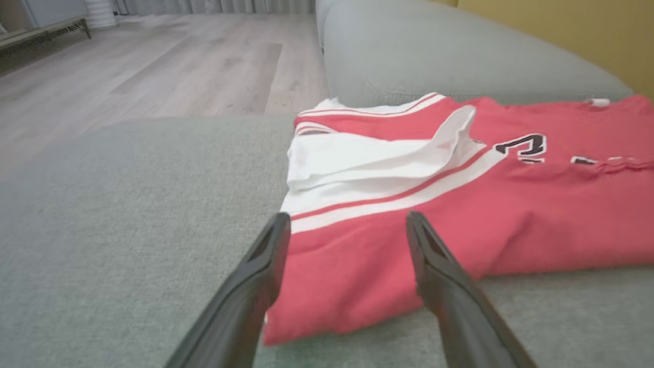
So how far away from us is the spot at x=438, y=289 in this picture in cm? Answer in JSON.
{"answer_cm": 7.5}
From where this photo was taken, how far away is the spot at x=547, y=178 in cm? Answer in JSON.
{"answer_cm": 17.3}
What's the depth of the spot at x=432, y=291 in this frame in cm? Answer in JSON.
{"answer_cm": 7.8}
